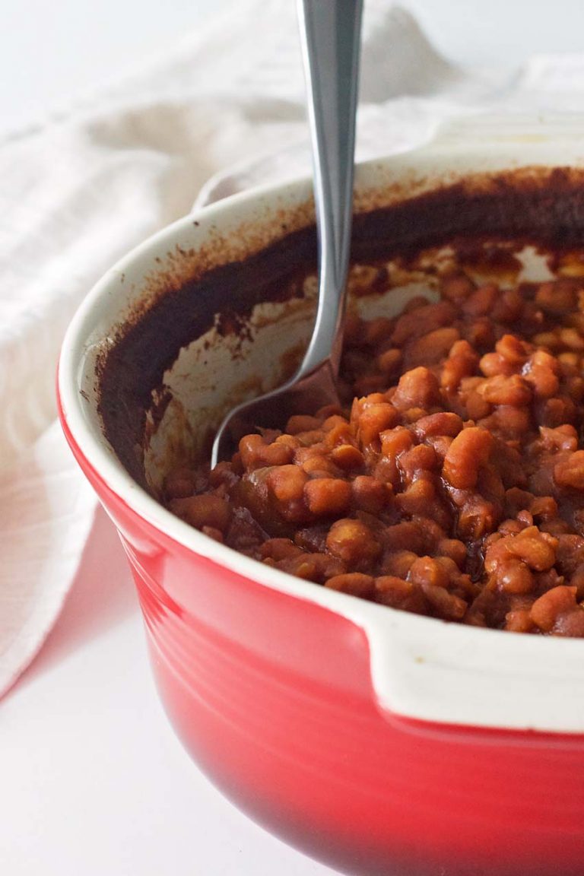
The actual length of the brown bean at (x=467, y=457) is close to 1.2 cm.
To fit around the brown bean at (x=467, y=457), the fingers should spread 0.8 cm.
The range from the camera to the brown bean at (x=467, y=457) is 28.0 cm.
